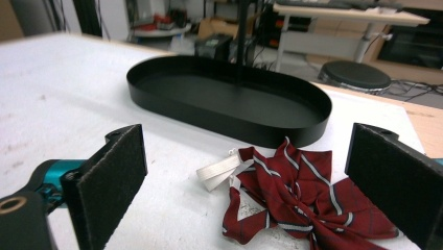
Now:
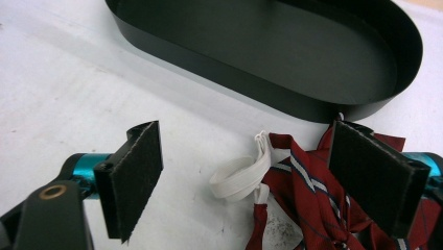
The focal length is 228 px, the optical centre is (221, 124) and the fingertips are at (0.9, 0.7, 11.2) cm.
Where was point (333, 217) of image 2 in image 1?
[287, 191]
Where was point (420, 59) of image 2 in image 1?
[330, 107]
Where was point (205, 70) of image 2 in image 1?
[193, 118]
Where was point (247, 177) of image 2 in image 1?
[223, 165]
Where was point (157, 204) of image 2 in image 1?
[154, 198]
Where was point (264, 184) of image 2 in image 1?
[237, 177]
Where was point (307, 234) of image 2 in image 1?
[269, 201]
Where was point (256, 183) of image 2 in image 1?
[230, 172]
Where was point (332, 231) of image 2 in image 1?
[287, 199]
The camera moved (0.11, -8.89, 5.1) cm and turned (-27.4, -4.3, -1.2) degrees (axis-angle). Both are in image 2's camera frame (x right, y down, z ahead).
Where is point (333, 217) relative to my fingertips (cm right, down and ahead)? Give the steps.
Match in image 1: (287, 191)
Lens distortion: small
With the camera's turn undone = (287, 191) rotated by (27.4, 4.3, 1.2) degrees = (304, 81)
Disparity in y = 81 - 217 = -136 px
Pixels from centre = 81 - 124 = -43 px
Depth = (focal length * move down - pixels from centre * move ahead) / disparity = (228 * (-8.89) - (-43) * 5.1) / (-136) = (-2026.92 - (-219.3)) / (-136) = -1807.62 / (-136) = 13.3 cm
Right of the camera = (x - centre x) * depth / focal length = (333 - 221) * 13.3 / 228 = 6.5 cm
Down from the camera = (y - centre y) * depth / focal length = (217 - 124) * 13.3 / 228 = 5.4 cm
From the fingertips = (right, down, depth) - fingertips = (6.5, 5.4, 13.3) - (0.9, 0.7, 11.2) = (5.6, 4.7, 2.1) cm
Would closing now pinch that exact spot? no
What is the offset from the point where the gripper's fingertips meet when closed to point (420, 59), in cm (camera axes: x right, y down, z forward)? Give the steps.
Match in image 1: (330, 107)
Lens distortion: small
With the camera's turn undone = (330, 107) rotated by (27.4, 4.3, 1.2) degrees = (375, -17)
Disparity in y = -17 - 59 = -76 px
Pixels from centre = -17 - 124 = -141 px
Depth = (focal length * move down - pixels from centre * move ahead) / disparity = (228 * (-8.89) - (-141) * 5.1) / (-76) = (-2026.92 - (-719.1)) / (-76) = -1307.82 / (-76) = 17.2 cm
Right of the camera ≈ 15.2 cm
Down from the camera ≈ -5.0 cm
From the fingertips = (right, down, depth) - fingertips = (15.2, -5.0, 17.2) - (0.9, 0.7, 11.2) = (14.3, -5.7, 6.0) cm
Would closing now pinch that exact spot? no
